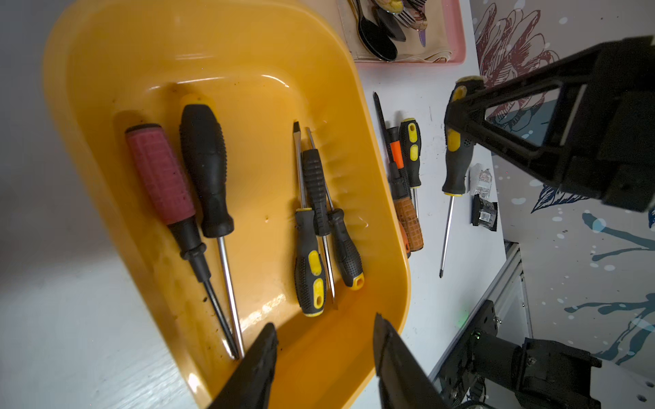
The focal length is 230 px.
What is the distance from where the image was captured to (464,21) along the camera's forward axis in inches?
16.62

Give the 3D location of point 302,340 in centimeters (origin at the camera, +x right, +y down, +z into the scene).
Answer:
(-2.0, 11.5, 20.1)

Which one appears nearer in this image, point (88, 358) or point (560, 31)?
point (88, 358)

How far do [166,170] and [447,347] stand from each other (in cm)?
43.3

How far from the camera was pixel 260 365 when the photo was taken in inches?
2.72

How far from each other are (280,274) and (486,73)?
62.9 centimetres

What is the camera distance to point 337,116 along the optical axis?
190 millimetres

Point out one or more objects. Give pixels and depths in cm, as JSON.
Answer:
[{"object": "black-and-yellow screwdriver", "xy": [457, 155], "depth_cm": 15.9}]

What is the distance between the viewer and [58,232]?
12.3 cm

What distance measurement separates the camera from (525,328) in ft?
1.94

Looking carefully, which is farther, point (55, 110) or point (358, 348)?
point (358, 348)

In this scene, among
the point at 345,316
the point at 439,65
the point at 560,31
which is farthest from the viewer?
the point at 560,31

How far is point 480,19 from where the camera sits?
51.4cm

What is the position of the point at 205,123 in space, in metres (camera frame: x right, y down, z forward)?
(-0.075, -0.044, 0.142)

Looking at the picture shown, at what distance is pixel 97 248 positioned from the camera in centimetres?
13.2

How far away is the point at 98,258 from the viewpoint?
0.13 meters

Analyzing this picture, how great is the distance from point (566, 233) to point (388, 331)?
2.189 ft

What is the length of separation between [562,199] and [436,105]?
1.292ft
